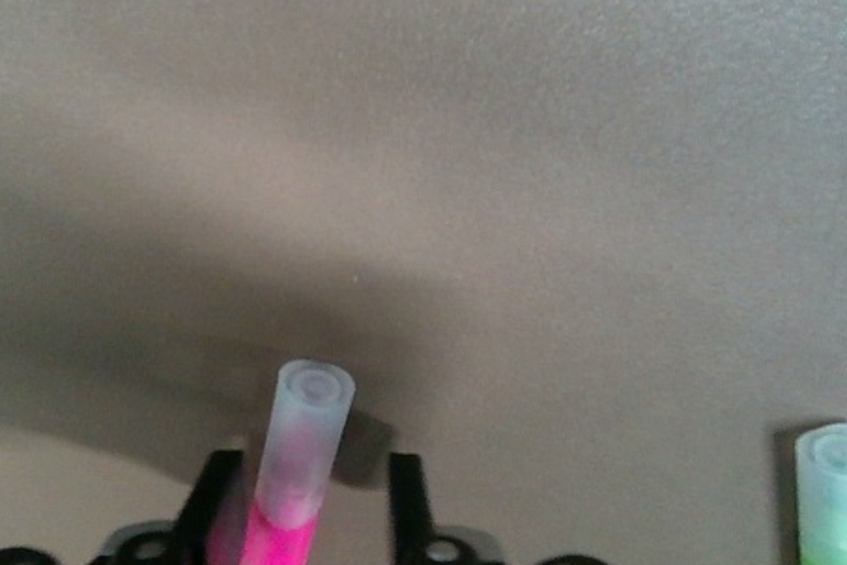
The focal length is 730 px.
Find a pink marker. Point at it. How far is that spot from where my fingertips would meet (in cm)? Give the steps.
Where the fingertips would meet: pixel (312, 525), depth ≈ 16.4 cm
Pink marker: pixel (313, 393), depth ≈ 14.8 cm
Forward = object depth − fingertip depth = 14.8 − 16.4 = -1.6 cm
Right of the fingertips ≈ 0.1 cm
Down from the fingertips ≈ -3.3 cm
Total distance = √(forward² + right² + down²) = √((-1.6)² + 0.1² + (-3.3)²) = 3.7 cm
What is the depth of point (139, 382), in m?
0.154
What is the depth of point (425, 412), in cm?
15.7
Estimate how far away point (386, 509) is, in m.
0.172
